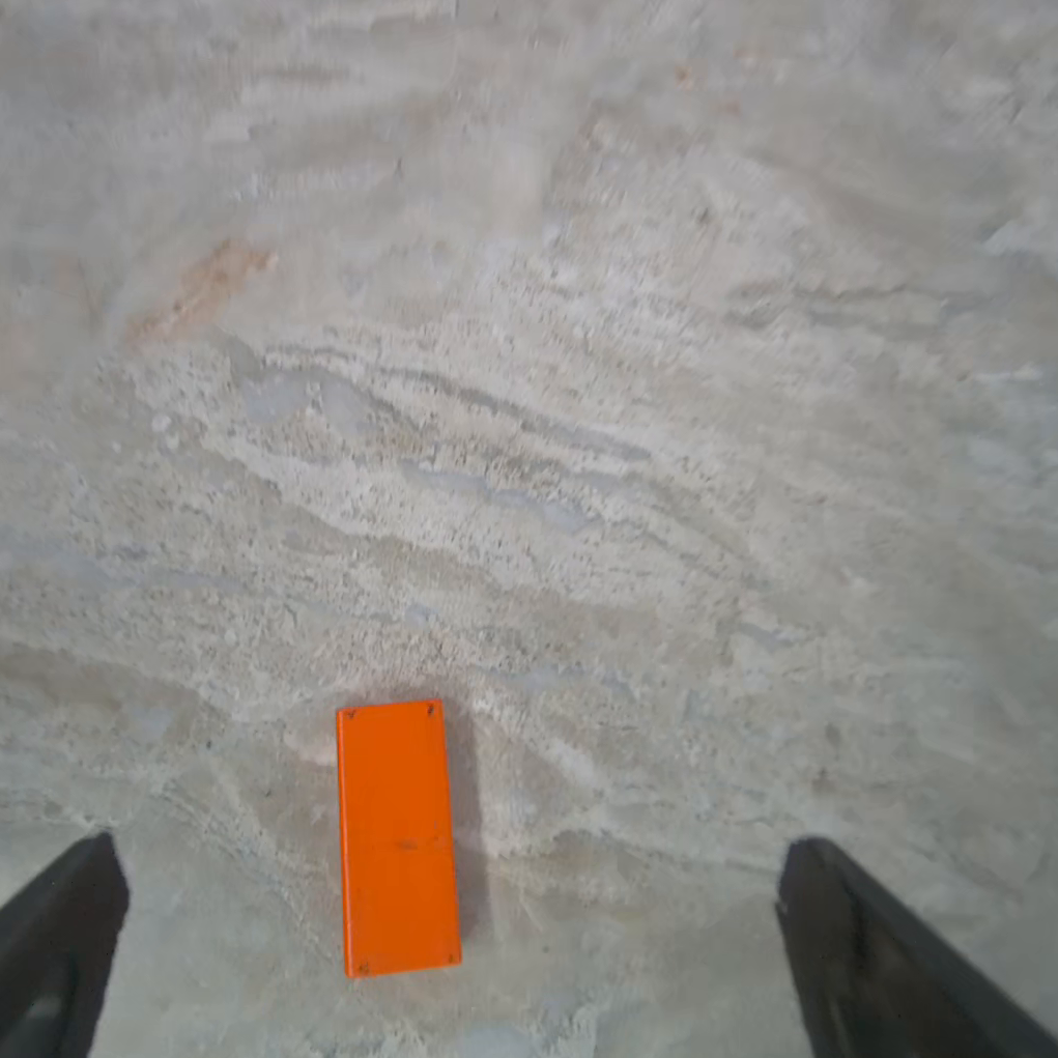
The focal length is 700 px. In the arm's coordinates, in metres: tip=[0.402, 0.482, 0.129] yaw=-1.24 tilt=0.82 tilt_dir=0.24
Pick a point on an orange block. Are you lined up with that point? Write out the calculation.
Orange block: at (401, 902)
Where the gripper would land if lowered straight down: (436, 819)
Offset right in the image ≈ -0.008 m
Offset up in the image ≈ -0.017 m
Image right, in the arm's axes = (cos(yaw), sin(yaw)) = (cos(-1.24), sin(-1.24)) = (0.325, -0.946)
Image up, in the arm's axes = (-sin(yaw), cos(yaw)) = (0.946, 0.325)
Move = offset right * image right + offset up * image up = -0.008 * (0.325, -0.946) + (-0.017) * (0.946, 0.325) = (-0.019, 0.002) m
Goal = tip + move = (0.402, 0.482) + (-0.019, 0.002) = (0.383, 0.484) m
Length of the move = sqrt((-0.019)^2 + 0.002^2) = 0.019 m
Lined up (within 0.02 m)? 0.019 < 0.02, so yes
